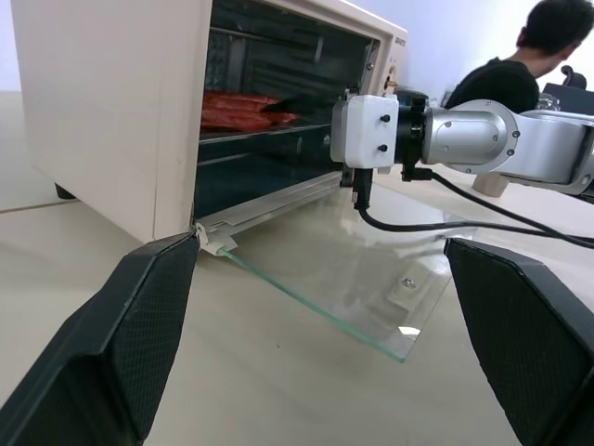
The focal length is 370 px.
**Need depth of point (536, 329) from the camera.
(A) 6.5 centimetres (B) 4.5 centimetres**
A

**Need depth of point (161, 366) from the camera.
(A) 1.9 centimetres (B) 3.8 centimetres (C) 7.4 centimetres (D) 14.4 centimetres**
C

**Need depth of point (323, 256) from the camera.
(A) 32.3 centimetres (B) 9.0 centimetres (C) 61.0 centimetres (D) 17.1 centimetres**
A

**Need depth of point (253, 202) from the camera.
(A) 28.4 centimetres (B) 17.8 centimetres (C) 11.2 centimetres**
A

**Need depth of point (484, 271) from the camera.
(A) 2.6 centimetres (B) 8.3 centimetres (C) 4.7 centimetres**
B

